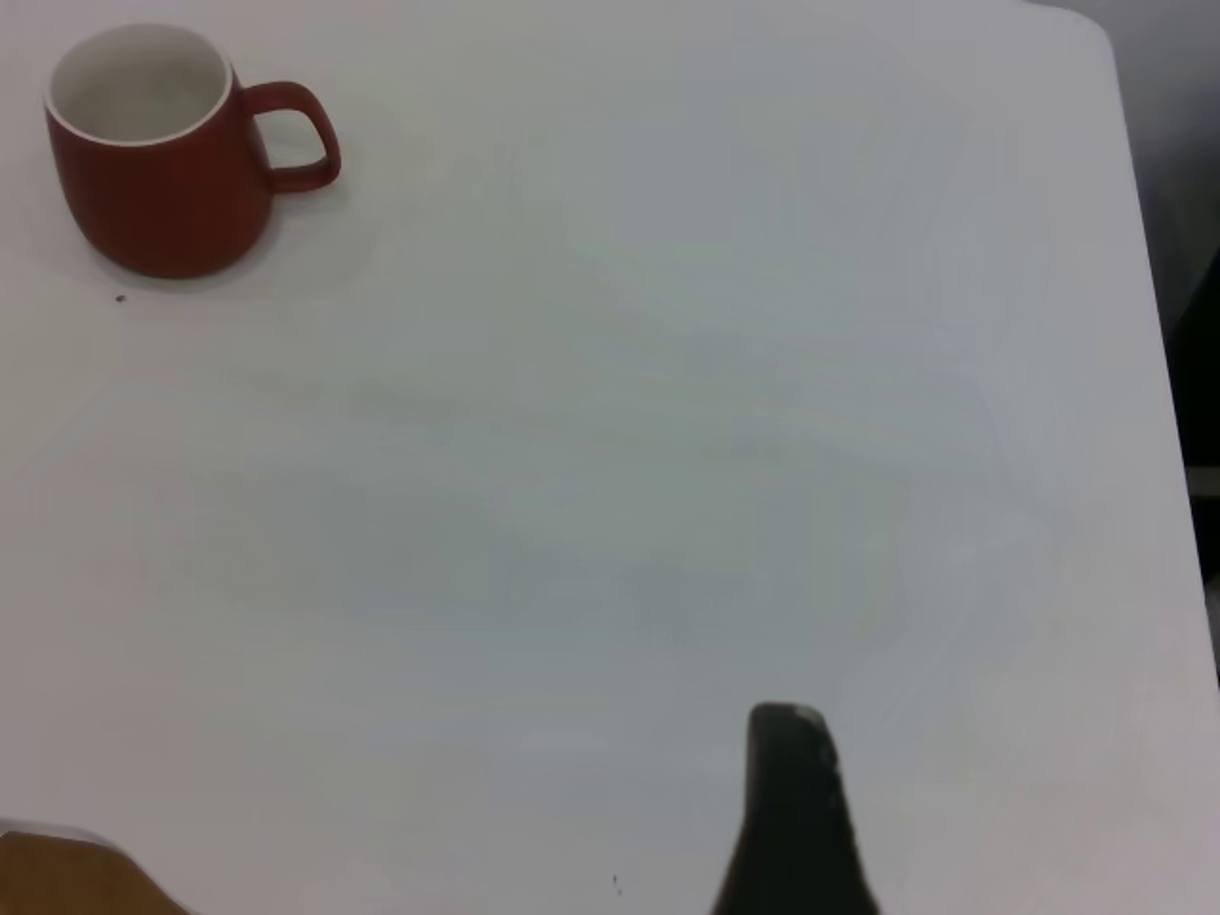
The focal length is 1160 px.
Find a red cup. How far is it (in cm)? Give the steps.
Pixel: (166, 180)
Edge pixels: (76, 218), (240, 84)
Apparent size = √((240 - 76)² + (218 - 84)²) = 212 px
Real size ≈ 9.9 cm
Depth = focal length × real size / apparent size = 1160 × 9.9 / 212 = 54.2 cm
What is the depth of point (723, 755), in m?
0.470
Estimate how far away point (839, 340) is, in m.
0.581
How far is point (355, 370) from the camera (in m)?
0.551
